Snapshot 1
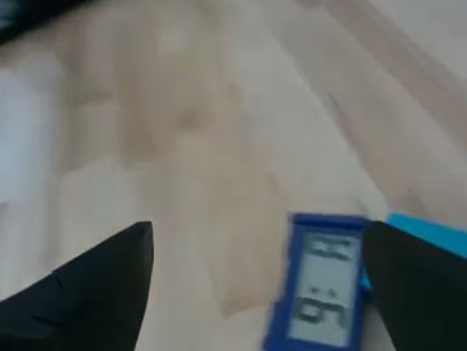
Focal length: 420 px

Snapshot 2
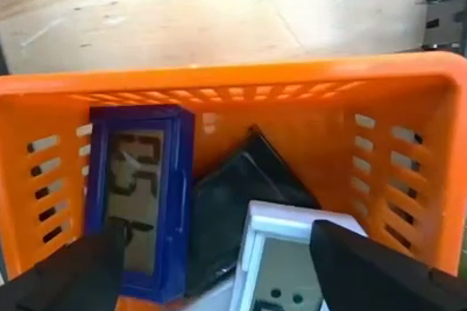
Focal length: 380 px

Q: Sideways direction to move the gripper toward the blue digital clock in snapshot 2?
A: left
